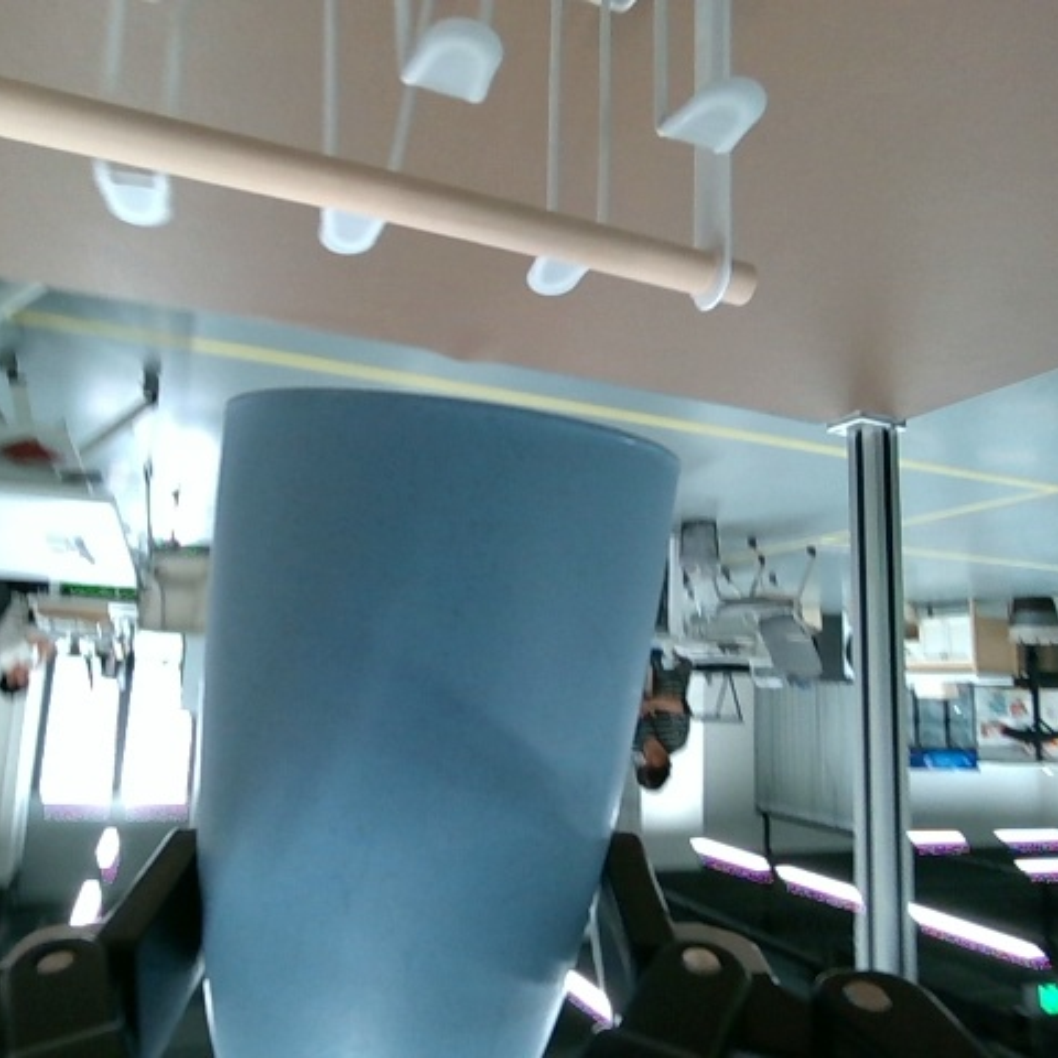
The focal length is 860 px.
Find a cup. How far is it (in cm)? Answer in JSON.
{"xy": [419, 730], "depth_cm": 12.4}
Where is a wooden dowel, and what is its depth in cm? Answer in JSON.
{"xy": [300, 175], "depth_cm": 22.6}
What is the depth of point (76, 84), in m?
0.439
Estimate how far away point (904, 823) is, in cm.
82.9
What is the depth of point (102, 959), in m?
0.111
